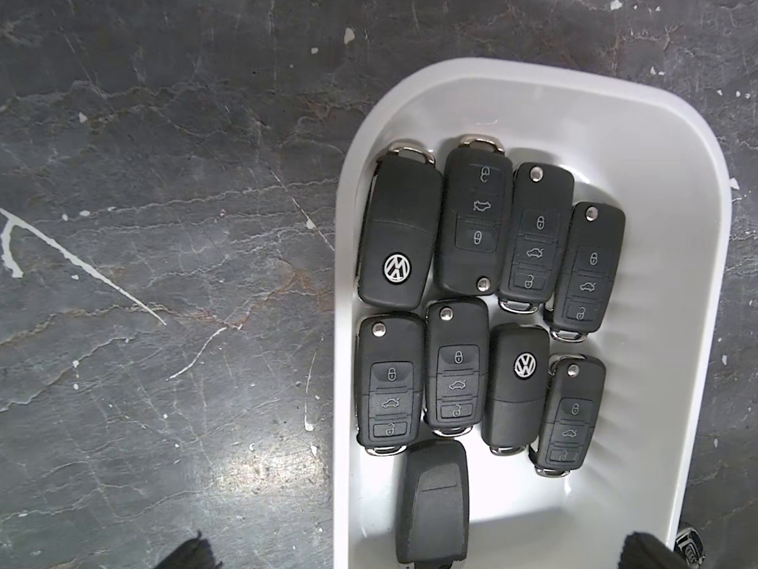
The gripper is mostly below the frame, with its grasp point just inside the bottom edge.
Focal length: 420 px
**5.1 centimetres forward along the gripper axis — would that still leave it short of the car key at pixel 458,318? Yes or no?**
Yes.

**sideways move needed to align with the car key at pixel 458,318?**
Right by 2.0 centimetres.

